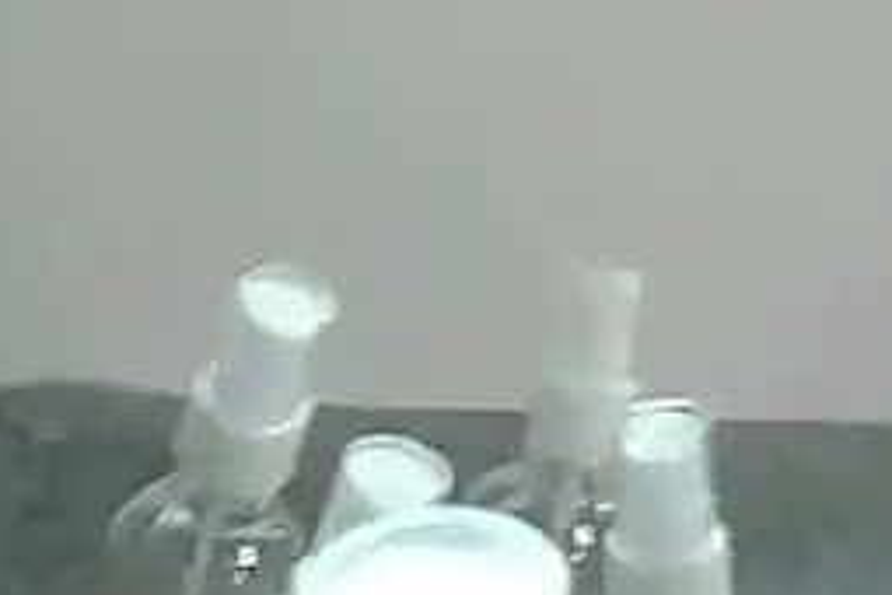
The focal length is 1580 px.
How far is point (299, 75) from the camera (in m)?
0.480
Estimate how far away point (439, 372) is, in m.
0.559
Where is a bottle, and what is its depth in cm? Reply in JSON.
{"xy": [201, 551], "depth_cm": 29.4}
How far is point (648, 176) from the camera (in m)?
0.547
